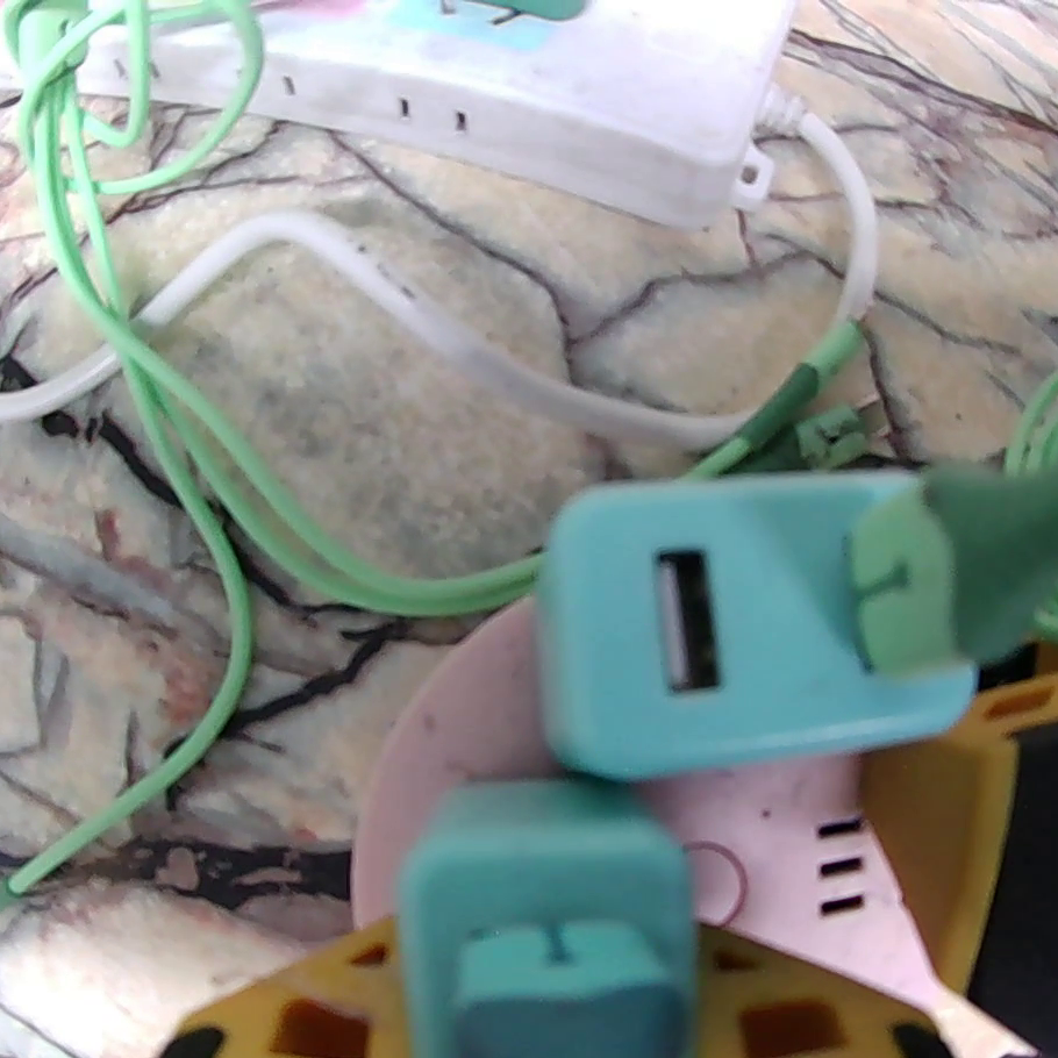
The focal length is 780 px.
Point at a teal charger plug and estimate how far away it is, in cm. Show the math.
Location: (698, 630)
Opposite edges: (731, 479), (768, 760)
Size in pixels = sqrt((768 - 731)^2 + (760 - 479)^2) = 283 px
True size ≈ 2.6 cm
Depth = focal length * true size / size in pixels = 780 * 2.6 / 283 = 7.2 cm
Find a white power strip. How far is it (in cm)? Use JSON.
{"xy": [626, 105], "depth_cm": 12.3}
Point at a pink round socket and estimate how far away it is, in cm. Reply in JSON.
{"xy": [791, 870], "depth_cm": 10.5}
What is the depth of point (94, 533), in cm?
13.6
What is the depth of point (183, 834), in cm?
12.8
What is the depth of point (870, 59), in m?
0.168
